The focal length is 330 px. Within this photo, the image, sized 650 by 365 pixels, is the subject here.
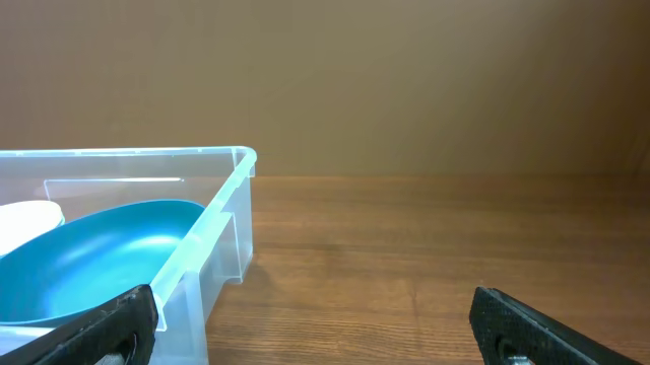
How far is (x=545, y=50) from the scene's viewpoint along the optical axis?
0.518 meters

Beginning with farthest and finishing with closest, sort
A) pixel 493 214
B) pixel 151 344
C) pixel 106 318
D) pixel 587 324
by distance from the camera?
pixel 493 214
pixel 587 324
pixel 151 344
pixel 106 318

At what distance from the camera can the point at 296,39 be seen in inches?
21.09

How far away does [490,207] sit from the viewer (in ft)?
1.679

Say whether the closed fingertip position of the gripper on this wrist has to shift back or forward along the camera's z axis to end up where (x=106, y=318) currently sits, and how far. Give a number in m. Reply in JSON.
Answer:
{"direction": "back", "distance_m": 0.023}

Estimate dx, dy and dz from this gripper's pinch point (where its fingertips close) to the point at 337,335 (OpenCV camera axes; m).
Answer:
(0.015, 0.110, 0.215)

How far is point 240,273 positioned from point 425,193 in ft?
1.103

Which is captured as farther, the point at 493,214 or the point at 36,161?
the point at 493,214

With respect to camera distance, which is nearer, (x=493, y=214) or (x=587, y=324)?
(x=587, y=324)

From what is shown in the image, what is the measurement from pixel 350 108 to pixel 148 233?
0.371 m

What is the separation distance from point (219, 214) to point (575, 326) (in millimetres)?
343

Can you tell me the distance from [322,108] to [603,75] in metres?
0.461

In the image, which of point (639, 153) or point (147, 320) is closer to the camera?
point (147, 320)

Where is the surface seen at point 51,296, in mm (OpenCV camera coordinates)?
(-271, 116, 326)

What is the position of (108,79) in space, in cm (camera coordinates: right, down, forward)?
(-38.6, -18.4, 59.0)

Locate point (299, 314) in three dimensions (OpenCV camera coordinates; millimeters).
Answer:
(-23, 136, 334)

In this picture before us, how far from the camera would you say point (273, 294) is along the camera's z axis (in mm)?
360

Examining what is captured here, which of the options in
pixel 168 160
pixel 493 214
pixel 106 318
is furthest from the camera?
pixel 493 214

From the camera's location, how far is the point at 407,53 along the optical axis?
533 millimetres

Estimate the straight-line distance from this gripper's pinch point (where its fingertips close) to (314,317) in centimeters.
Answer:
25.6

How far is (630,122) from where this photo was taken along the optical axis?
21.96 inches

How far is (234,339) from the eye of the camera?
310 mm

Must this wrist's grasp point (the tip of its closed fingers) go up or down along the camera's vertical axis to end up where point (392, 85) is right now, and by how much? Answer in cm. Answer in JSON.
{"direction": "up", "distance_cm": 19.7}

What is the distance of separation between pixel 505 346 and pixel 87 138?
2.525ft

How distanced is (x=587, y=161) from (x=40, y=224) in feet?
2.765

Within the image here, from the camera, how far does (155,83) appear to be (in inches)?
23.09

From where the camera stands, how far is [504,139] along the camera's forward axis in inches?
23.02
